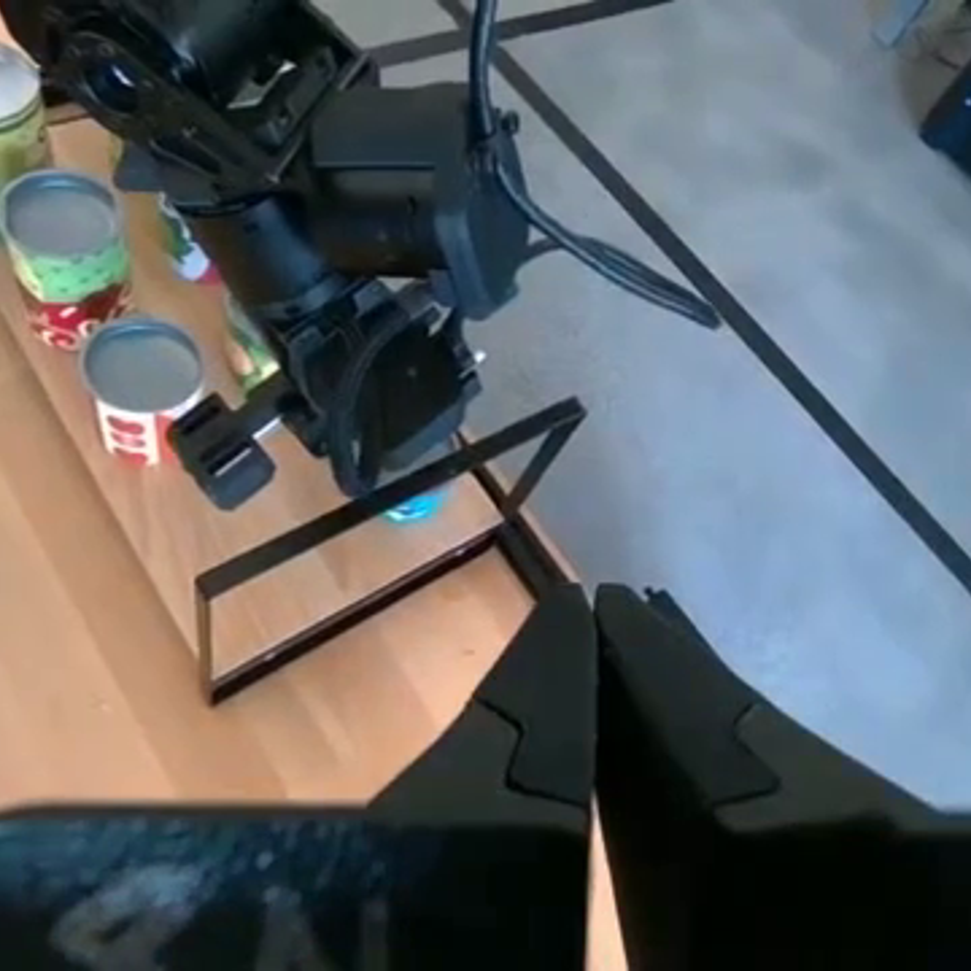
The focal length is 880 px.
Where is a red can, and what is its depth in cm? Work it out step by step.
Pixel: (138, 351)
Edges: (127, 320), (168, 459)
Size in pixels = sqrt((168 - 127)^2 + (459 - 320)^2) = 145 px
True size ≈ 8.0 cm
Distance = focal length * true size / size in pixels = 880 * 8.0 / 145 = 48.6 cm
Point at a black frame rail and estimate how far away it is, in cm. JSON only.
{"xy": [554, 422], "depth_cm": 43.3}
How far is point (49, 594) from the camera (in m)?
0.498
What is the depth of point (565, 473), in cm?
171.6
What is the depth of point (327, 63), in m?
0.315
